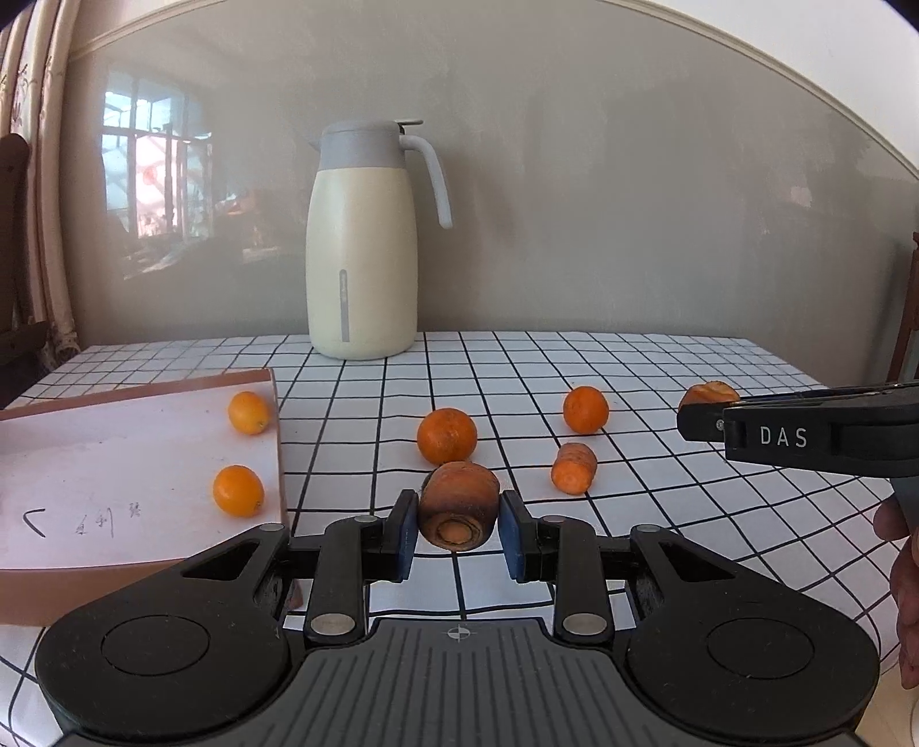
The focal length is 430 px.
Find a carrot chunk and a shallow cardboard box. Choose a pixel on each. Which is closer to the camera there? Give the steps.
Carrot chunk: pixel (458, 506), depth ≈ 13.6 cm
Shallow cardboard box: pixel (144, 454), depth ≈ 27.8 cm
Compare the depths: 13.6 < 27.8
Answer: carrot chunk
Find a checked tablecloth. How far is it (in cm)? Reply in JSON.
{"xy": [632, 368], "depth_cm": 49.2}
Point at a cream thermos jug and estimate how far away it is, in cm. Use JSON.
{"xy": [362, 242], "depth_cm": 42.8}
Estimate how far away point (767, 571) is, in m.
0.199
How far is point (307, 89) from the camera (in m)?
0.454
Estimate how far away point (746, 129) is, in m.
0.514
